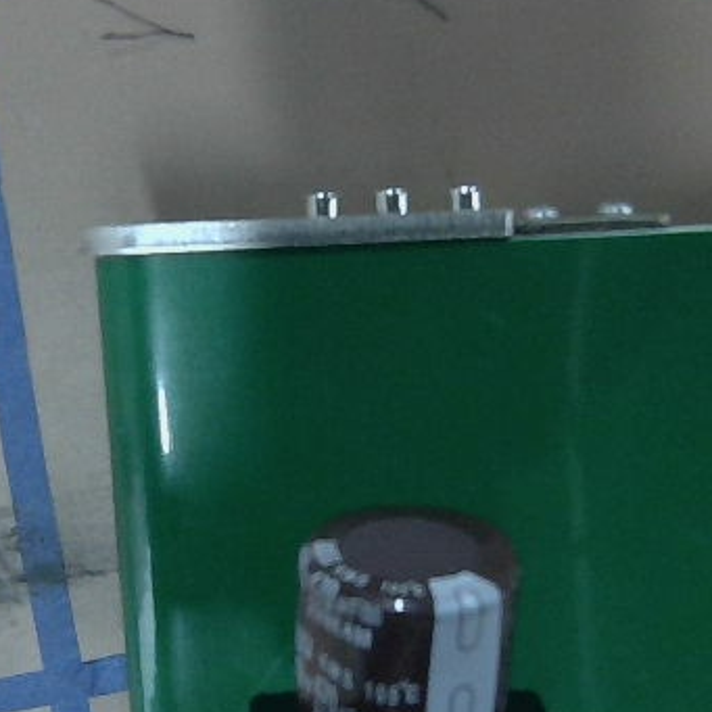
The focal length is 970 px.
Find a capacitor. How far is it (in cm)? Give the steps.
Pixel: (406, 606)
Edge pixels: (299, 706), (500, 706)
Span in the image = 500 - 299 = 201 px
Actual span ≈ 2.9 cm
Distance from the camera = focal length × actual span / span in the image = 970 × 2.9 / 201 = 14.0 cm
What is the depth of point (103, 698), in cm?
26.4
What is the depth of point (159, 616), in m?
0.19
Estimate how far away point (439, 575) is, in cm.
13.2
